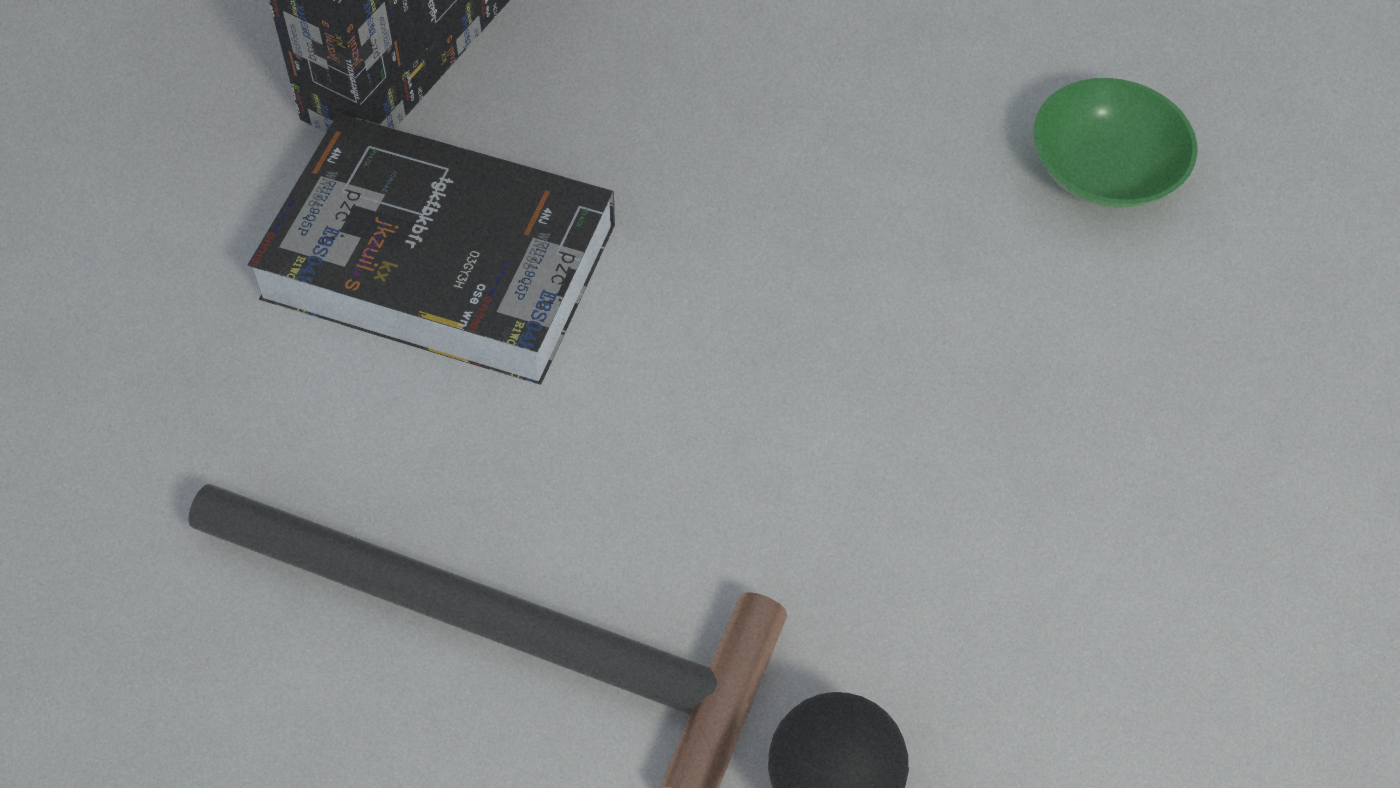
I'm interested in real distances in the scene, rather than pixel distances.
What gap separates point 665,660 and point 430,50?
1.397 ft

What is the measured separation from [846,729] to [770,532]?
154 millimetres

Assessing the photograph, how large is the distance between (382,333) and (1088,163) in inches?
17.24

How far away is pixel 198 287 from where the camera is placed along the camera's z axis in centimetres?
100.8

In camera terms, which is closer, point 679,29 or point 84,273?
point 84,273

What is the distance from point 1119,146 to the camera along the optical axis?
1.07 metres

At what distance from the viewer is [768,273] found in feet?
3.35

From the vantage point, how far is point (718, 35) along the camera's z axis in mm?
1122

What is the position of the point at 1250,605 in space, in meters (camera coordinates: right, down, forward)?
(0.289, 0.111, 0.914)

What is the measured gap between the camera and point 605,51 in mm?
1112

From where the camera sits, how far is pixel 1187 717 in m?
0.88

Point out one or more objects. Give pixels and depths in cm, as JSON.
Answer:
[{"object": "book", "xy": [436, 247], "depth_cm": 98.5}, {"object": "bowl", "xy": [1114, 142], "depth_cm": 107.5}]

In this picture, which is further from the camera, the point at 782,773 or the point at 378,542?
the point at 378,542

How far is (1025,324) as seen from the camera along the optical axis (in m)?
1.01

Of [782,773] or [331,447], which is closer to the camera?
[782,773]

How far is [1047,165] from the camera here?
1.03 m

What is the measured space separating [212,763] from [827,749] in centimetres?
30.4

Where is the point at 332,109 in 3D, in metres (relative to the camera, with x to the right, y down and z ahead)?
(-0.220, -0.171, 1.045)
